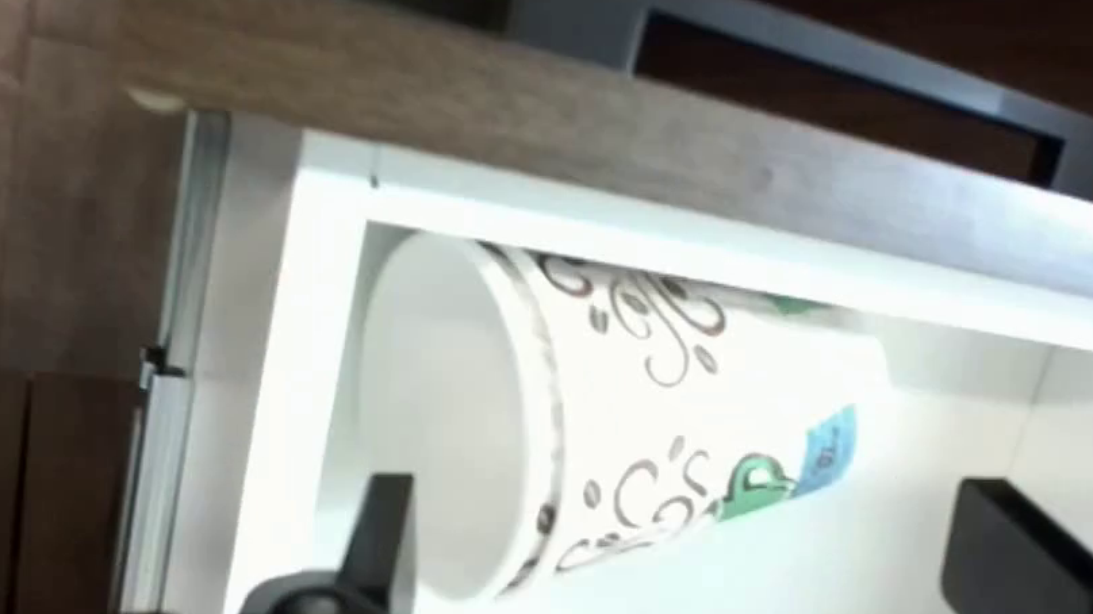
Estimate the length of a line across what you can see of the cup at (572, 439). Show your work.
True size: about 12.4 cm
Endpoints: (358, 402), (827, 484)
Size in pixels = sqrt((827 - 358)^2 + (484 - 402)^2) = 476 px
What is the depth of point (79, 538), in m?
0.536
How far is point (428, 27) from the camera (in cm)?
14.4
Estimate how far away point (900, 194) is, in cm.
18.6
